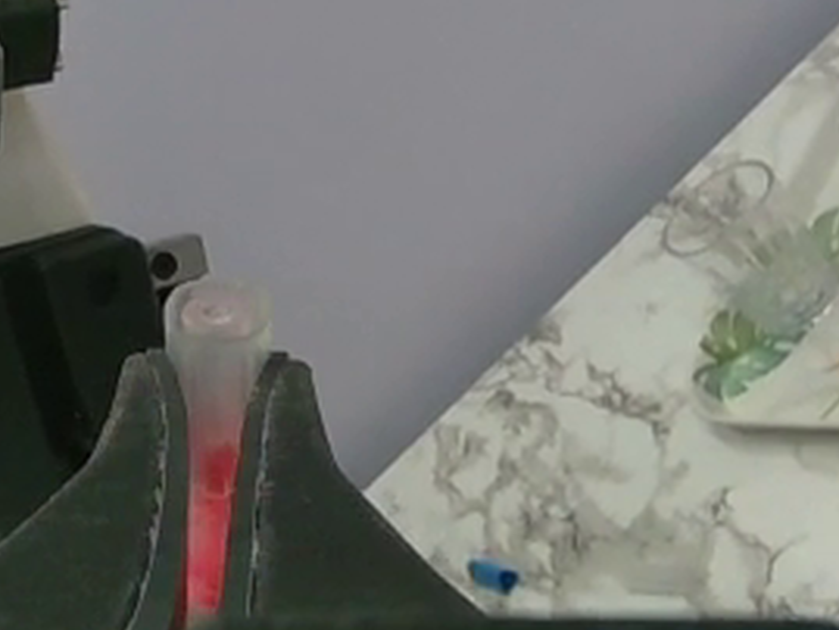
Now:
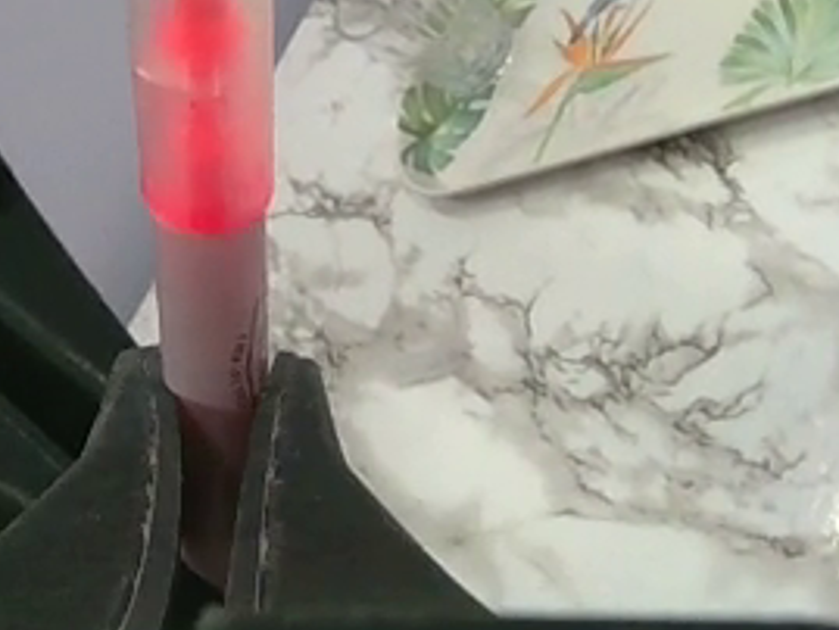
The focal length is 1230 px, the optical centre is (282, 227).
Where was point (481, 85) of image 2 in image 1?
[793, 328]
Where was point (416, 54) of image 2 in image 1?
[736, 282]
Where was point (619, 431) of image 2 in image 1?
out of view
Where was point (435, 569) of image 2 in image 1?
on the gripper
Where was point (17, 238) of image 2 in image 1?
moved
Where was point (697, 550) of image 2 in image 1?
out of view
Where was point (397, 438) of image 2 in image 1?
out of view
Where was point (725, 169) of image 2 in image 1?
out of view
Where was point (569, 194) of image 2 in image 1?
out of view
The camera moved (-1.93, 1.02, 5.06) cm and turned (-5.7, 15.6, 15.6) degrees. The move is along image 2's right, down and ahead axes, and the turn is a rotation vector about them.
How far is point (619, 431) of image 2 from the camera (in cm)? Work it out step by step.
Match in image 1: out of view, so can't triangulate
Depth: about 46.0 cm
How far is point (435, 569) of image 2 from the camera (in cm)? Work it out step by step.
Match in image 1: it moves with the camera, so can't triangulate
Depth: about 8.4 cm
